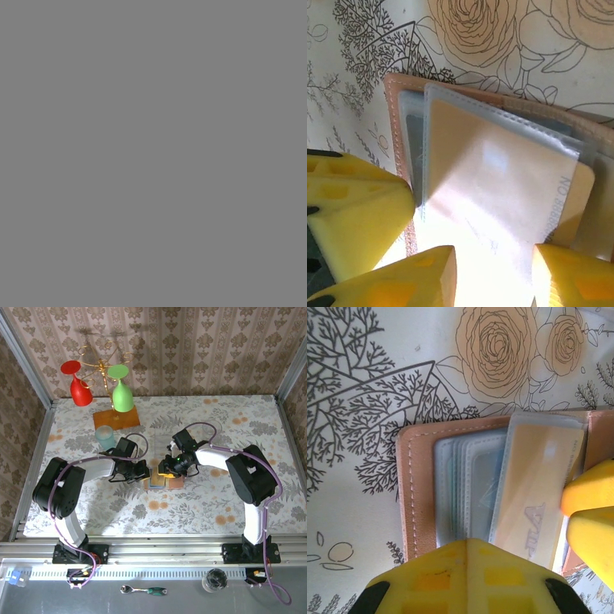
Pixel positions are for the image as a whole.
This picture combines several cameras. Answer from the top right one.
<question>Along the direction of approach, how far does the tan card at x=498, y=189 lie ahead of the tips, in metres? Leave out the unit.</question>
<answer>0.010</answer>
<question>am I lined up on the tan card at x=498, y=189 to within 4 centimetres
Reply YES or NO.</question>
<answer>YES</answer>
